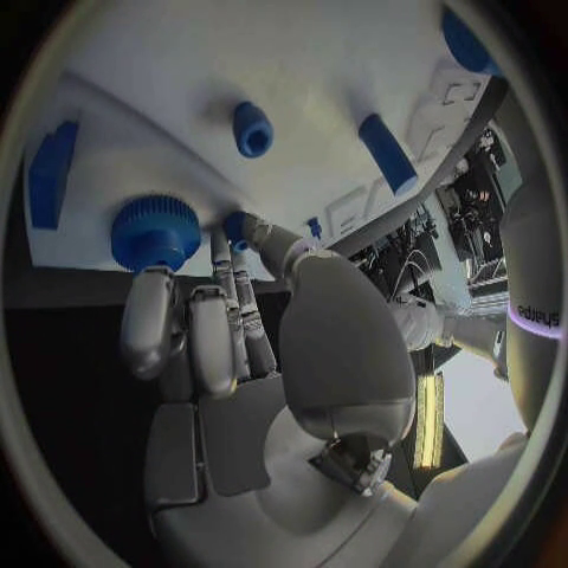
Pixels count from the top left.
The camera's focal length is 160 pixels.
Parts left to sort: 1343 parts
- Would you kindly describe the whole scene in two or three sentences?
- A jointed grey robot hand fills the lower part of a round, fisheye-style view, with its fingers pointing up towards a pale panel. Blue pieces of various shapes, including a toothed gear, stand out from the panel. On the right there is a grey arm with a glowing ring, and dark equipment and a bright area can be seen in the background.
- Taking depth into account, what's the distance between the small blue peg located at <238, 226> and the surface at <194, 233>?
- approx. 0.033m
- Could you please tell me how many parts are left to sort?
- 1343 parts
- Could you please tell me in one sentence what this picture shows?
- A grey robotic hand is reaching towards a pale board that has several blue parts on it, seen through a round, wide-angle lens.
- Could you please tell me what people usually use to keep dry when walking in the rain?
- An umbrella or a raincoat
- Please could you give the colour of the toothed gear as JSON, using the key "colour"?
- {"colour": "blue"}
